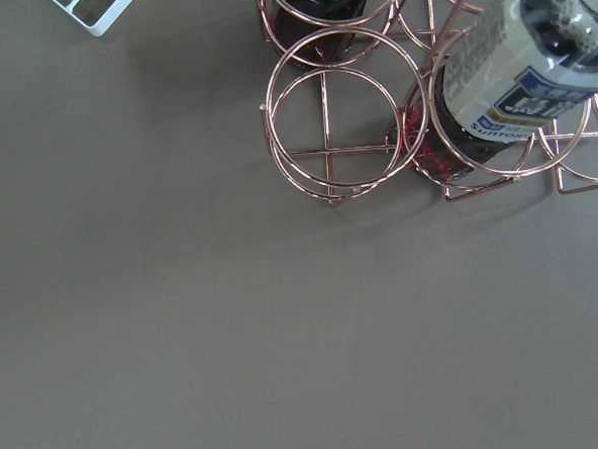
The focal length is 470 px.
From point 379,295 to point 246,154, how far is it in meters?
0.15

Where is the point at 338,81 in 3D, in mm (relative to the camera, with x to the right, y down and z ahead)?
(31, -111, 367)

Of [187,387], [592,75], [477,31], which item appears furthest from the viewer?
[187,387]

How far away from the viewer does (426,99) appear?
0.878ft

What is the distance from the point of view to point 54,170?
1.168ft

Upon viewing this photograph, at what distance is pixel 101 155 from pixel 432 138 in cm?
24.3

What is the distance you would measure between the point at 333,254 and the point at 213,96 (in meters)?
0.15

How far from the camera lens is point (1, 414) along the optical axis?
344mm

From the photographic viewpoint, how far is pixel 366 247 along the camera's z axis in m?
0.36

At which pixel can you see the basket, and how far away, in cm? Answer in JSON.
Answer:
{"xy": [342, 116], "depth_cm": 36.5}

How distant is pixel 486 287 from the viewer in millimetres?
360

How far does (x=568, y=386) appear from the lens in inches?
14.05

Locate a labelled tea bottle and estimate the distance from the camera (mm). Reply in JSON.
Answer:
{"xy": [518, 81], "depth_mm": 205}

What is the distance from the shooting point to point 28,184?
355 millimetres

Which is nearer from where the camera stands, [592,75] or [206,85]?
[592,75]

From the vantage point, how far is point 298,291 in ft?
1.17

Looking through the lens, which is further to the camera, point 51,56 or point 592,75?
point 51,56

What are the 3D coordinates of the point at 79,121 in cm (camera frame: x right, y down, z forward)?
(-16.8, -7.9, 35.9)

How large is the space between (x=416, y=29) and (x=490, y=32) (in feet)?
0.58
